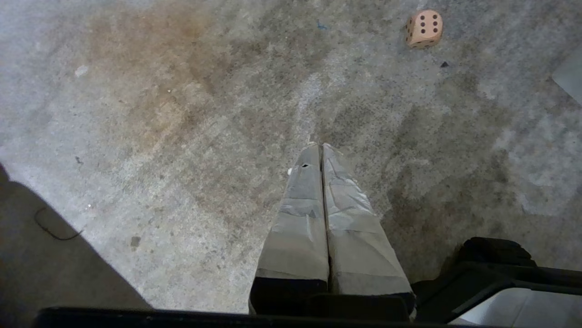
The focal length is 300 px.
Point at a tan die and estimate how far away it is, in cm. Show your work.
Pixel: (425, 23)
Endpoints: (406, 28), (442, 28)
Apparent size = 442 - 406 = 36 px
Real size ≈ 5.9 cm
Depth = focal length × real size / apparent size = 300 × 5.9 / 36 = 49.2 cm
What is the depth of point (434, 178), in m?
0.567
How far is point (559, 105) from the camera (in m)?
0.554
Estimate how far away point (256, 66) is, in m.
0.565
